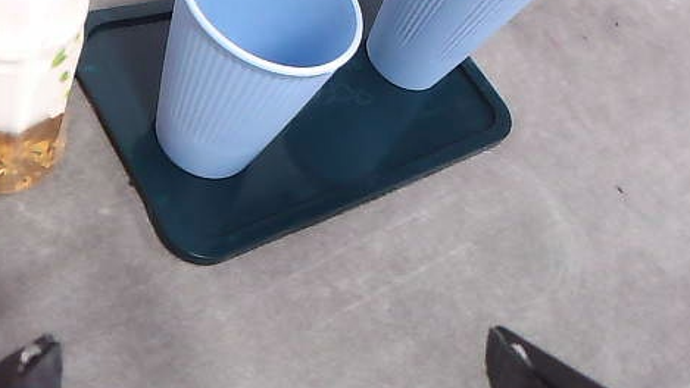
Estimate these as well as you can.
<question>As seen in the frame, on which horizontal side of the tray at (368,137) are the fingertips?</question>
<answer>left</answer>
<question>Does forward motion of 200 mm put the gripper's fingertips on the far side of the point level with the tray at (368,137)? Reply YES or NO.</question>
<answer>NO</answer>
